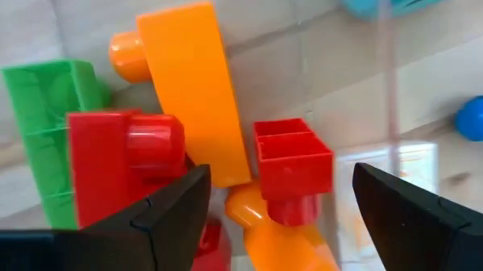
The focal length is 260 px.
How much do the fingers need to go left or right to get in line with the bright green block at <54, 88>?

left 11.3 centimetres

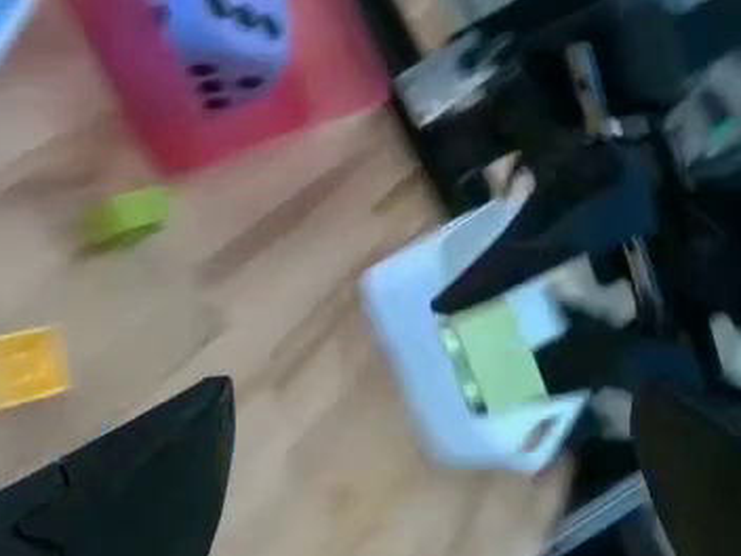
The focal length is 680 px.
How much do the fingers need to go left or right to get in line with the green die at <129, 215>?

left 14.1 centimetres

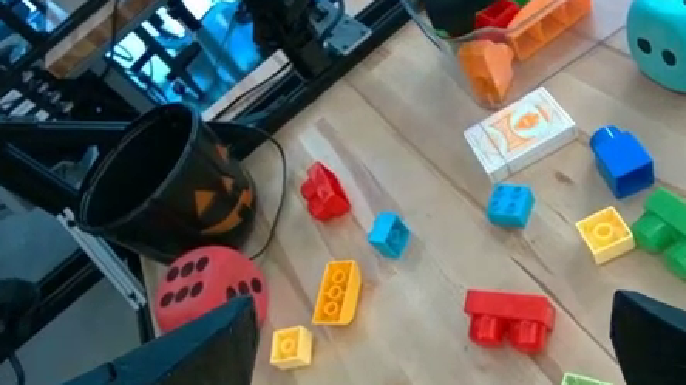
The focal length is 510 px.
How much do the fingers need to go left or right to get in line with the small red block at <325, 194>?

left 9.1 centimetres

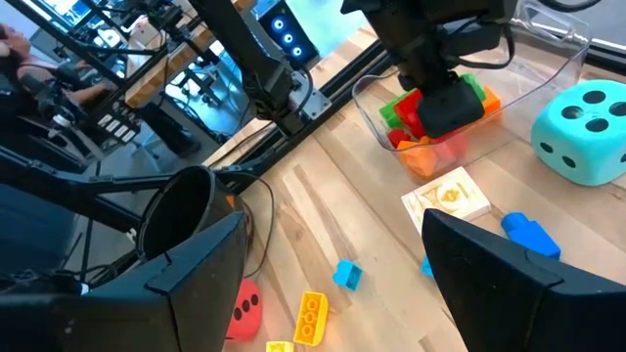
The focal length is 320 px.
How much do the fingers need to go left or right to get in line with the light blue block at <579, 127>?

right 25.6 centimetres

